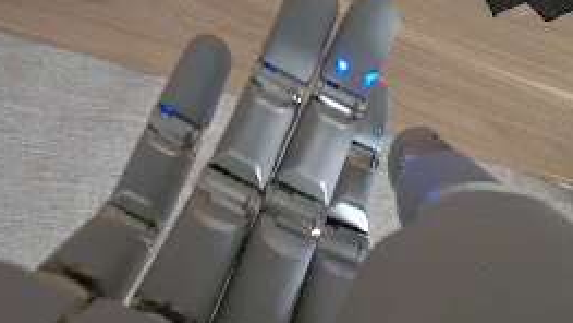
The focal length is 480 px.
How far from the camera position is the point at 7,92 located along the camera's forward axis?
463mm

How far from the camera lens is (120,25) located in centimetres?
45.7

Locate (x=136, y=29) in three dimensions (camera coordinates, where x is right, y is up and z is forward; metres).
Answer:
(-0.135, 0.108, 0.462)

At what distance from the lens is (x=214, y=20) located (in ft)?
1.462

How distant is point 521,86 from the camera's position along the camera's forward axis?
0.517 meters

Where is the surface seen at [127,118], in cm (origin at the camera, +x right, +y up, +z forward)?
(-15.8, 3.7, 50.2)

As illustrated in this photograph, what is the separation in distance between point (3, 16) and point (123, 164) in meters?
0.153

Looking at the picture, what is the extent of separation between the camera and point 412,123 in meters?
0.595

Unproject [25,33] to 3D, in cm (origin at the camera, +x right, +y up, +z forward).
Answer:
(-24.0, 10.6, 47.5)

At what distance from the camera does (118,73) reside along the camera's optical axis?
51.4cm

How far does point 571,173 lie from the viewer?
0.719 meters

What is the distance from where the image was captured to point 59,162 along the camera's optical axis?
46.1cm

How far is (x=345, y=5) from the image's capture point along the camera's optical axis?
42.0cm
